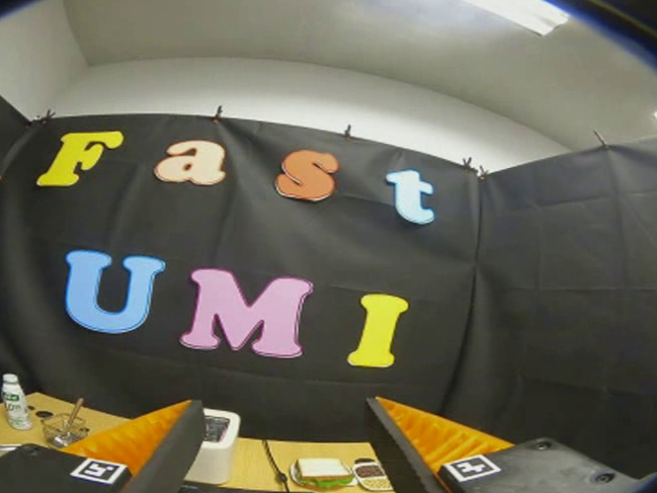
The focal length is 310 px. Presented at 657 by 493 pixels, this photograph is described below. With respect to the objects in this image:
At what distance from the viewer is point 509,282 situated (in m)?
0.878

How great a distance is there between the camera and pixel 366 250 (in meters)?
0.936

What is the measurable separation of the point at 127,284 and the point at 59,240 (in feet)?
1.084

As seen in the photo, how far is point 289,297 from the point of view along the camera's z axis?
0.844 meters

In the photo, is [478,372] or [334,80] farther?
[334,80]

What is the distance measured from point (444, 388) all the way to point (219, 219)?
0.970 meters

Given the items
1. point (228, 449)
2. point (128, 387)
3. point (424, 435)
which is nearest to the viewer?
point (424, 435)

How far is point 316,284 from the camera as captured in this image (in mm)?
873

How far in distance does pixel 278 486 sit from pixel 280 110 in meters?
1.349

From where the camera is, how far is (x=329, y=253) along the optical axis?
90.5 cm

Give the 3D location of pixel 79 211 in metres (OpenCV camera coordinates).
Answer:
(-0.796, -0.182, 0.745)

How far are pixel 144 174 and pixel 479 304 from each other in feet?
4.017

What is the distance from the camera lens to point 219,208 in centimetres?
86.5

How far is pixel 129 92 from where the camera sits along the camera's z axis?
2.735 feet

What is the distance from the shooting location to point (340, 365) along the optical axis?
2.734ft

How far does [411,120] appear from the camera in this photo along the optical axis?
1.156 metres

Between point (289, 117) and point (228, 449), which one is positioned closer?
point (228, 449)

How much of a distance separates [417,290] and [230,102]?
41.08 inches

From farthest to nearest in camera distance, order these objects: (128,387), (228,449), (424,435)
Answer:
1. (128,387)
2. (228,449)
3. (424,435)

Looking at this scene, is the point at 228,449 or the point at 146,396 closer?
the point at 228,449

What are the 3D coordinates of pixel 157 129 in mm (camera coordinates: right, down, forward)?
(-579, -520, 894)

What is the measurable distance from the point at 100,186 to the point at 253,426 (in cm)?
101.7

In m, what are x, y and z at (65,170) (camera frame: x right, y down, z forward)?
(-0.853, -0.359, 0.699)
